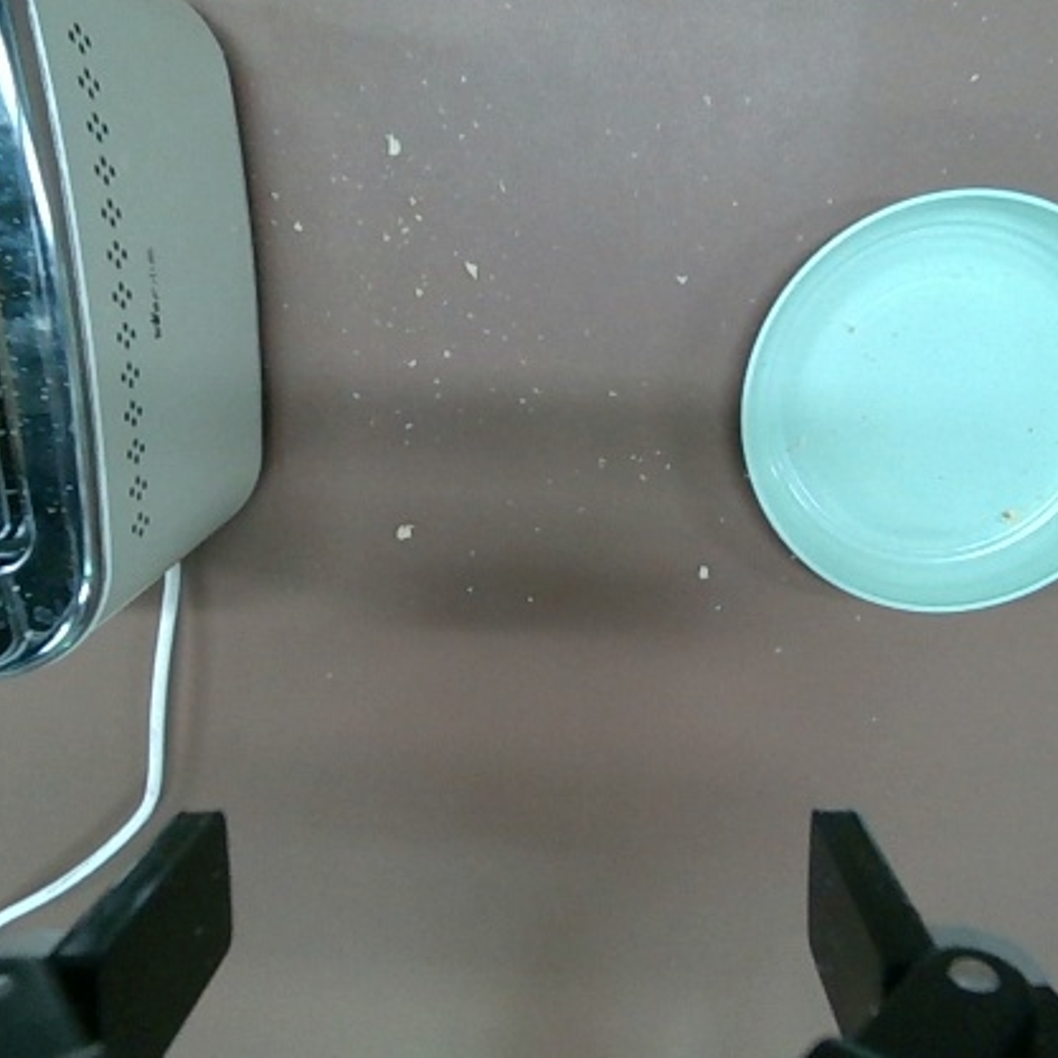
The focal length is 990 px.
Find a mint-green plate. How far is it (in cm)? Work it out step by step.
Position in the image: (957, 409)
Opposite edges: (957, 191), (957, 610)
Span in pixels = 610 - 191 = 419 px
Actual span: about 20.0 cm
Distance = focal length * actual span / span in pixels = 990 * 20.0 / 419 = 47.3 cm
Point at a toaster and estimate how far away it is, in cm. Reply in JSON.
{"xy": [64, 92], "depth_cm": 29.0}
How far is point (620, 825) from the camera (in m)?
0.54
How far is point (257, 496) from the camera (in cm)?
49.0
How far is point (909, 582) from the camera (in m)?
0.48
